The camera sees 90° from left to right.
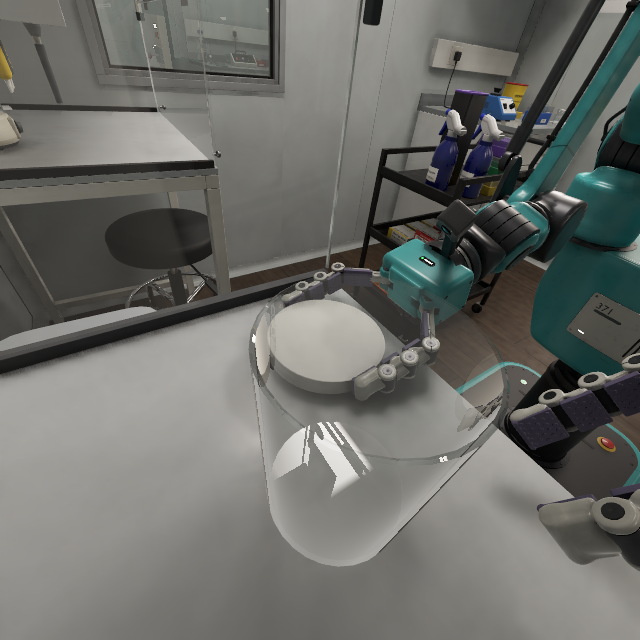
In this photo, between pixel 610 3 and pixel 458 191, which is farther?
pixel 610 3

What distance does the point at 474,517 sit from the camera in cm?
21.0

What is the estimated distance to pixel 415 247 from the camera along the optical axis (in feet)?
1.116

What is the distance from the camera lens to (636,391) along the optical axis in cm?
17.7

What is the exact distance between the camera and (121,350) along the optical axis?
11.39 inches

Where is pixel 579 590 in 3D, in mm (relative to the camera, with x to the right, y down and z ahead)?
(151, 157, 185)

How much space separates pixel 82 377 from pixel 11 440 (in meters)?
0.059

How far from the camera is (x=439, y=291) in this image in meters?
0.295

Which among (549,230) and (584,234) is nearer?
(549,230)

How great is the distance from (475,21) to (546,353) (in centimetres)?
186.6

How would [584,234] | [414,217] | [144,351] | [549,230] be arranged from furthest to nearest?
1. [414,217]
2. [584,234]
3. [549,230]
4. [144,351]

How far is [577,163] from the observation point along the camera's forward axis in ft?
6.562

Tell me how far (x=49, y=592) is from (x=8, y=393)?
15.6 cm

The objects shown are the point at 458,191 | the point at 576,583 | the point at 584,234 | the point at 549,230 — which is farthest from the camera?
the point at 458,191

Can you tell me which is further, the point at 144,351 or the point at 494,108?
the point at 494,108

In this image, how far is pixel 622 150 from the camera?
551 millimetres

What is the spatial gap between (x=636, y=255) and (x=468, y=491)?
66.6 centimetres

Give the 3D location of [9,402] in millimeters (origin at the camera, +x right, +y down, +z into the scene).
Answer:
(-235, 62, 240)

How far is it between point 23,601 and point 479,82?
109.66 inches

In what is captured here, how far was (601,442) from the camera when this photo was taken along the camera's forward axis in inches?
37.09

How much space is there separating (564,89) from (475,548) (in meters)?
2.732

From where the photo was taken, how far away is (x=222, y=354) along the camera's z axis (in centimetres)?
29.7

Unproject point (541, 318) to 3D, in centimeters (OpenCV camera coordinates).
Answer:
(51.8, -0.4, 74.4)
